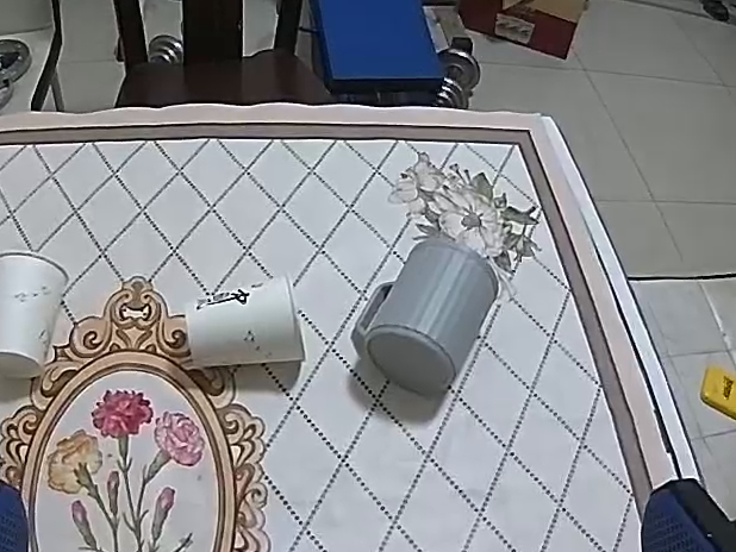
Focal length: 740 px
Can you work out the 3D position of the grey mug relative to the camera? Please use x right, y down, z forward and give the numbers in cm.
Answer: (6.2, 4.2, 55.5)
Estimate where the white paper cup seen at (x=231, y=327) is relative to the camera in 3D, returning x, y, z in cm with axes x right, y down, z forward.
Answer: (-8.0, 4.2, 56.4)
